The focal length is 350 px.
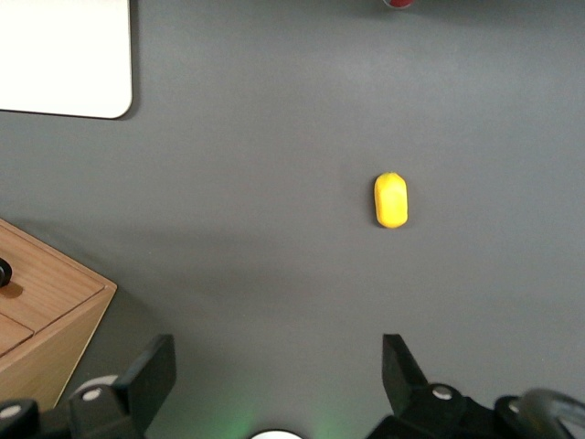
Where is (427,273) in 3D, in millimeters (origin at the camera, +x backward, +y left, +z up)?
(-570, -212, -87)

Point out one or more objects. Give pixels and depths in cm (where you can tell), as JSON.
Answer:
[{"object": "bottle", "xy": [399, 3]}, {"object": "lemon", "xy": [391, 199], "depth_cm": 50.6}]

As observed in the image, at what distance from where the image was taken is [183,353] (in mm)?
620

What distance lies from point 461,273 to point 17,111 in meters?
0.74

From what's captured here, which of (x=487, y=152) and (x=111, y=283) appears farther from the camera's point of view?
(x=111, y=283)

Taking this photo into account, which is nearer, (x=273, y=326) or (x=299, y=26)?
(x=299, y=26)

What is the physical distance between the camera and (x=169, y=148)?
0.54 m

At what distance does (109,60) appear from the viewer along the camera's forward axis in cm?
51.0

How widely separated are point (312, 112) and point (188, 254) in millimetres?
300

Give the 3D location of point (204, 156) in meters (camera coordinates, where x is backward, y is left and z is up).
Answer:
(-0.538, 0.141, 0.097)

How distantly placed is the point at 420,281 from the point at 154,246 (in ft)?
1.43

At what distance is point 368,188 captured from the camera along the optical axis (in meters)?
0.54

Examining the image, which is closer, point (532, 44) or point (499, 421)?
point (499, 421)

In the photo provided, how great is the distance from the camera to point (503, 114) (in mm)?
509

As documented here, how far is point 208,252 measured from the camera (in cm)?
57.5

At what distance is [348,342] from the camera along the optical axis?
23.75 inches

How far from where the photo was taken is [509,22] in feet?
1.57

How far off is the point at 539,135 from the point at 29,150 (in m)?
0.78
